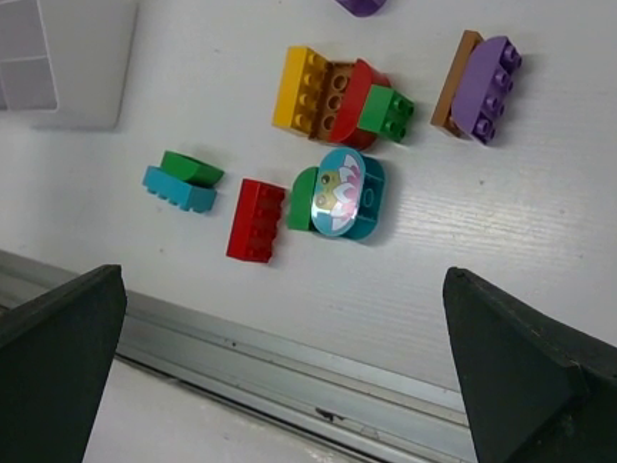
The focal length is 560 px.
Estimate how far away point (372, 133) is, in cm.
40.0
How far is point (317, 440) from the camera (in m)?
0.412
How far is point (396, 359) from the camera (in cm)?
38.4
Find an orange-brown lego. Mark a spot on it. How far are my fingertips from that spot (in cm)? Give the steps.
Where the fingertips would meet: pixel (281, 279), depth ≈ 14.9 cm
Orange-brown lego: pixel (470, 40), depth ≈ 34.8 cm
Forward = object depth - fingertip depth = 34.8 - 14.9 = 19.9 cm
Right of the fingertips ≈ 11.0 cm
Down from the fingertips ≈ -12.3 cm
Total distance = √(forward² + right² + down²) = √(19.9² + 11.0² + (-12.3)²) = 25.9 cm
